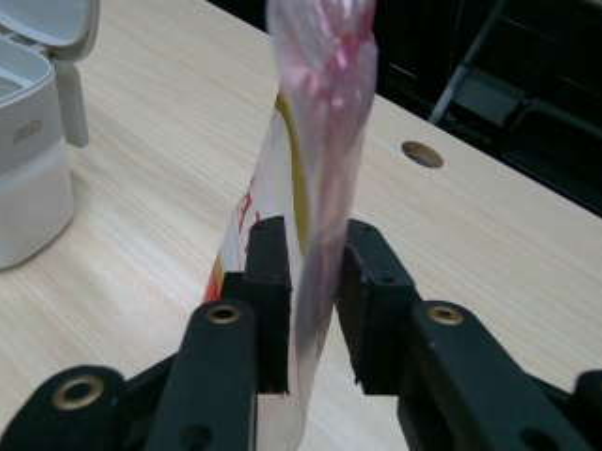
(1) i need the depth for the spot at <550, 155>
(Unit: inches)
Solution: Approx. 43.2 in
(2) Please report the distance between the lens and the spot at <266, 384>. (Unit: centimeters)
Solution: Approx. 7.9 cm
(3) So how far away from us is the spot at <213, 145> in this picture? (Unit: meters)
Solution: Approx. 0.363 m
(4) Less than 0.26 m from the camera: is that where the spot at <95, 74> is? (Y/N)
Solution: N
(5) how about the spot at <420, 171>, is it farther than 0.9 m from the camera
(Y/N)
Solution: N
